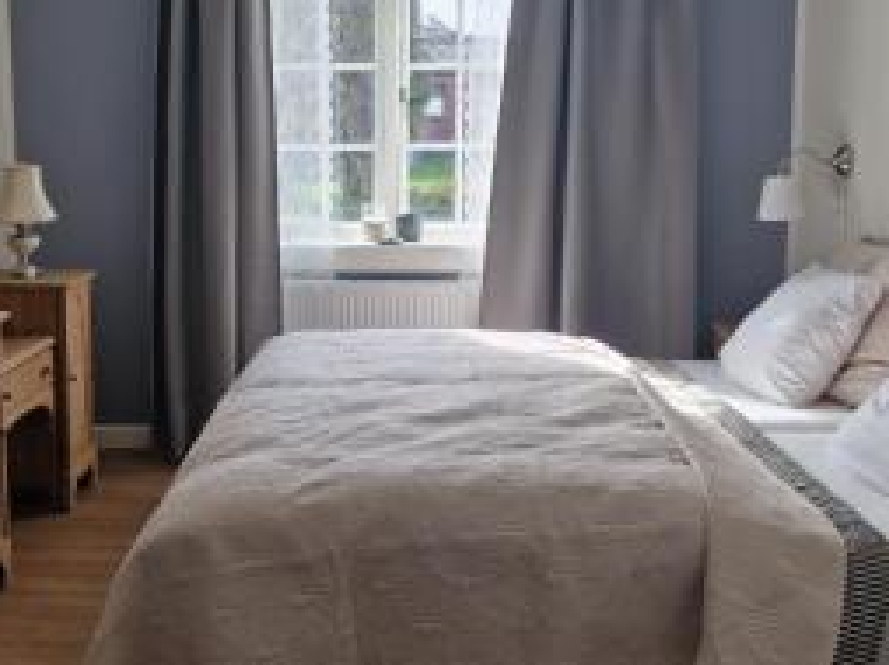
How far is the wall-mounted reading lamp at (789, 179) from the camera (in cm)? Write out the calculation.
Endpoints: (755, 217), (853, 147)
Real size ≈ 40.2 cm
Size in pixels = √((853 − 755)² + (217 − 147)²) = 120 px
Focal length ≈ 1090 px
Distance = focal length × real size ÷ size in pixels = 1090 × 40.2 ÷ 120 = 365.1 cm
